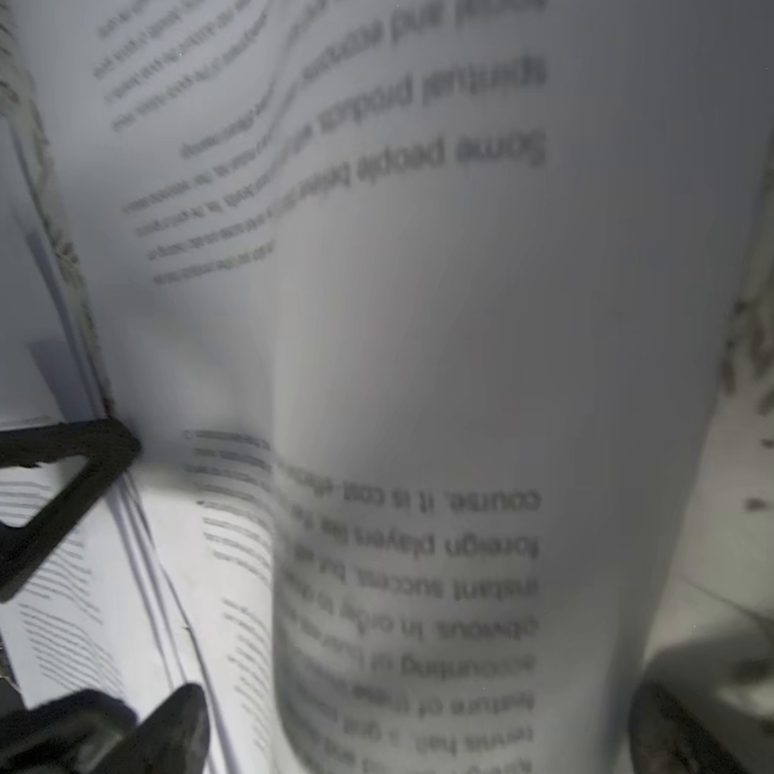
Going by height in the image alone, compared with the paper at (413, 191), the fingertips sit lower.
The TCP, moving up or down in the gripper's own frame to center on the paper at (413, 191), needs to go 8.2 cm up.
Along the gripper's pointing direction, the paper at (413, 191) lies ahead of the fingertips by 0.8 cm.
